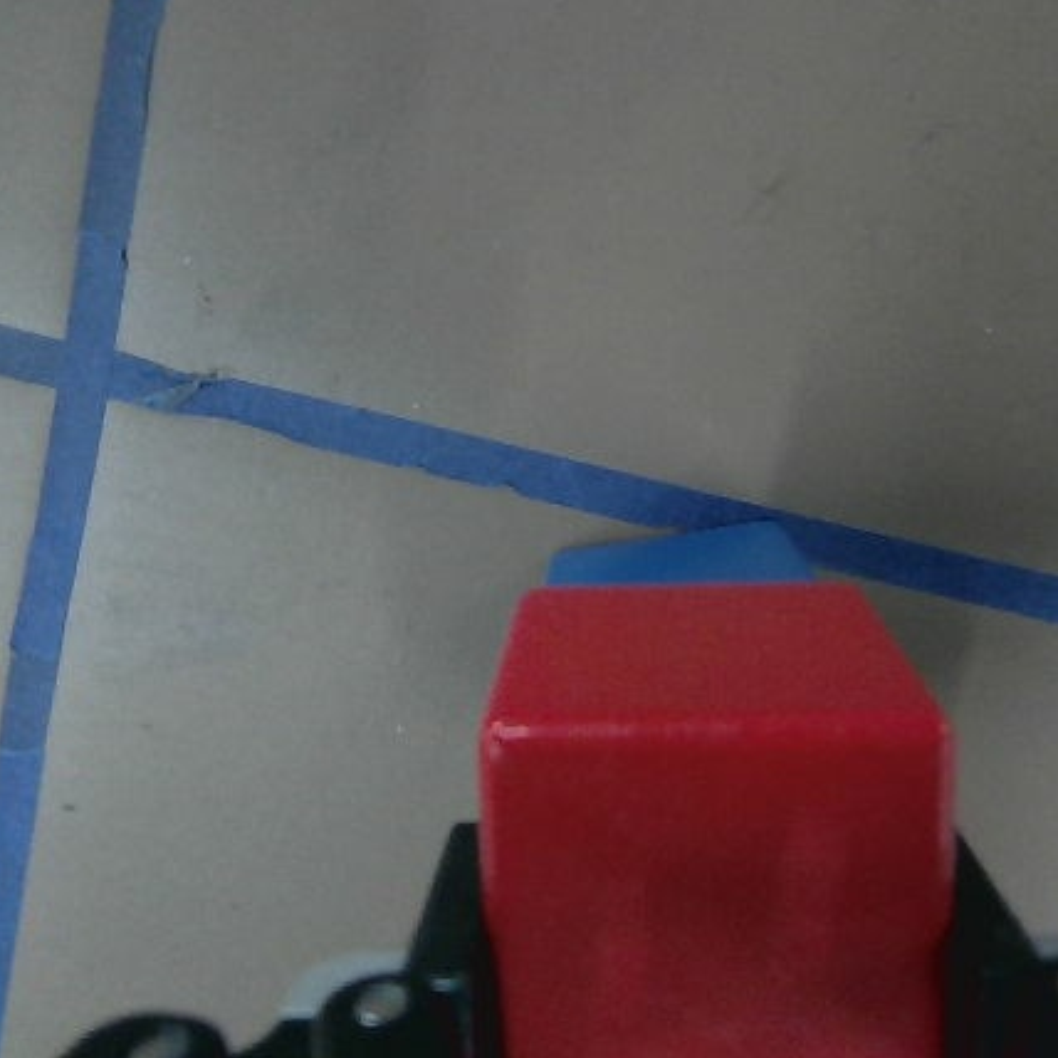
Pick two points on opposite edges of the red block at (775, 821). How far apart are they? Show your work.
Real size ≈ 4.9 cm
Edges: (483, 821), (950, 821)
Size in pixels = 950 - 483 = 467 px
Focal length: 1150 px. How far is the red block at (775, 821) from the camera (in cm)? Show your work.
Depth = focal length * real size / size in pixels = 1150 * 4.9 / 467 = 12.1 cm
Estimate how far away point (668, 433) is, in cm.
23.2
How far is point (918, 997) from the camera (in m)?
0.124
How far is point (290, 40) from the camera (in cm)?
21.7
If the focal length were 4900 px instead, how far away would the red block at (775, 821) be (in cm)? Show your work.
Depth = focal length * real size / size in pixels = 4900 * 4.9 / 467 = 51.4 cm
